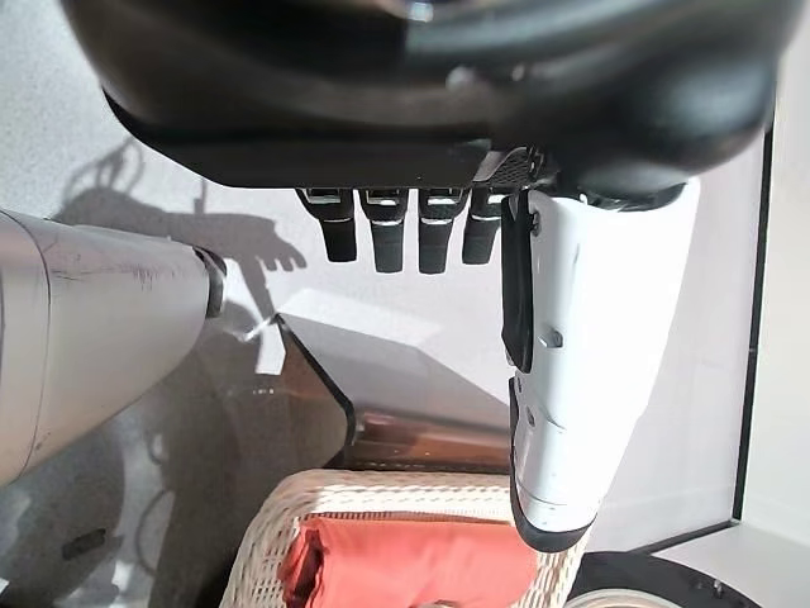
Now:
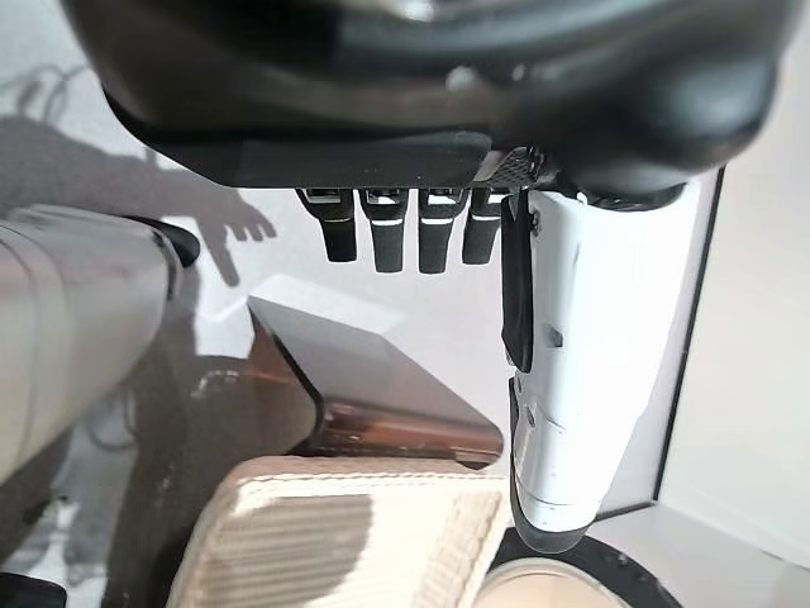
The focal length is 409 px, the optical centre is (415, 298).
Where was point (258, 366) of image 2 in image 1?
[292, 383]
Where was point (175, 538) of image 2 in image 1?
[217, 570]
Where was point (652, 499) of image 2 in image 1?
[733, 518]
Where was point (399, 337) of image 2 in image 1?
[436, 348]
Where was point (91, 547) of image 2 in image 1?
[134, 583]
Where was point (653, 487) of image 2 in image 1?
[733, 504]
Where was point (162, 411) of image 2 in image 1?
[198, 436]
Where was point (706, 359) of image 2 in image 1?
[780, 355]
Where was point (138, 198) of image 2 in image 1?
[165, 221]
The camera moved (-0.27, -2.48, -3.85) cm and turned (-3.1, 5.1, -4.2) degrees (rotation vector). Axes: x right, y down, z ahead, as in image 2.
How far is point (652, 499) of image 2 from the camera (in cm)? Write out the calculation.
Same point in image 1: (733, 518)
Lens distortion: small
With the camera's turn undone = (733, 518) rotated by (3.1, -5.1, 4.2) degrees = (656, 498)
Disparity in x = 656 - 652 = 4 px, too small to triangulate
Depth by eye ~ 151.6 cm
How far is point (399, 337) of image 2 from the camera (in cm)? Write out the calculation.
Same point in image 1: (436, 348)
Lens distortion: small
With the camera's turn undone = (436, 348) rotated by (3.1, -5.1, 4.2) degrees = (397, 326)
Disparity in y = 326 - 337 = -11 px
Pixels from centre = 326 - 298 = 28 px
Depth = (focal length * move down - pixels from centre * move ahead) / disparity = (409 * (-2.48) - 28 * (-3.85)) / (-11) = (-1014.32 - (-107.8)) / (-11) = -906.52 / (-11) = 82.4 cm
